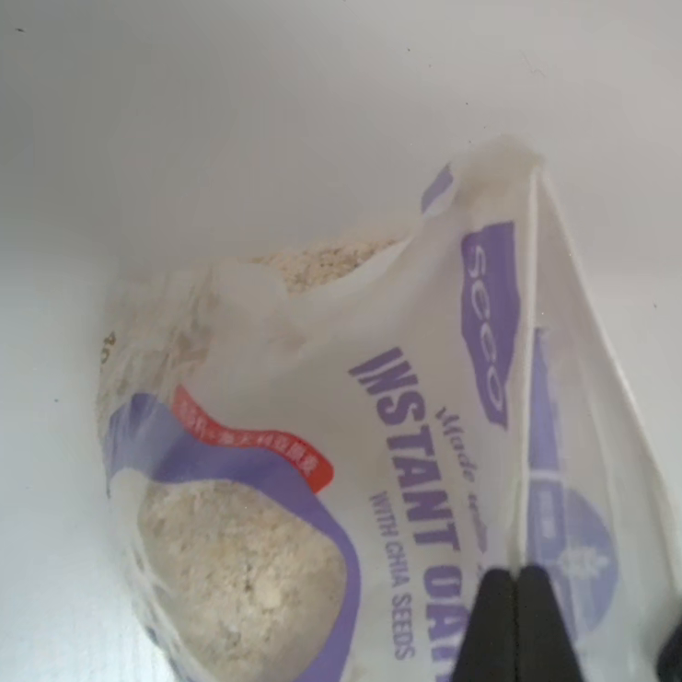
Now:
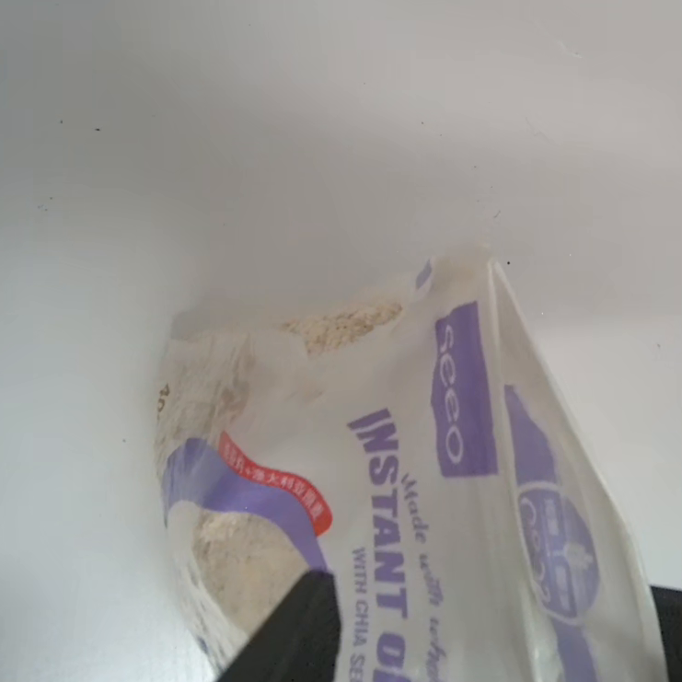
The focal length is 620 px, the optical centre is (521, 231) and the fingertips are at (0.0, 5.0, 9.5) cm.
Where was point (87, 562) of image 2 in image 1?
[12, 541]
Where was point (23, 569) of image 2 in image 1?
out of view
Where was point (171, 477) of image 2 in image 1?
[114, 439]
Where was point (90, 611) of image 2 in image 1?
[15, 597]
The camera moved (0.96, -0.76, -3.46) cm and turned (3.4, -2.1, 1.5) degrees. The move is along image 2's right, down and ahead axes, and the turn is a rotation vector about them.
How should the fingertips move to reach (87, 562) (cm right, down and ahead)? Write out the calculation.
In image 1: (12, 541)
Lens distortion: small
Corrected for the turn = (12, 541) rotated by (-3.4, 2.1, -1.5) degrees = (42, 592)
Disparity in x = 42 - 87 = -45 px
Pixels from centre = 42 - 521 = -479 px
Depth = (focal length × move right - pixels from centre × move ahead) / disparity = (620 × 0.96 - (-479) × (-3.46)) / (-45) = (595.2 - 1657.34) / (-45) = -1062.14 / (-45) = 23.6 cm
Right of the camera ≈ -16.6 cm
Down from the camera ≈ 11.8 cm
Offset = (right, down, depth) - fingertips = (-16.6, 11.8, 23.6) - (0.0, 5.0, 9.5) = (-16.6, 6.8, 14.1) cm
Between the fingers? no
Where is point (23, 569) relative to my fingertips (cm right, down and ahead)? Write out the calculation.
In image 1: out of view, so can't triangulate
Depth by eye ≈ 22.2 cm
Right of the camera ≈ -17.9 cm
Down from the camera ≈ 11.4 cm
Offset = (right, down, depth) - fingertips = (-17.9, 11.4, 22.2) - (0.0, 5.0, 9.5) = (-17.9, 6.4, 12.7) cm
Between the fingers? no
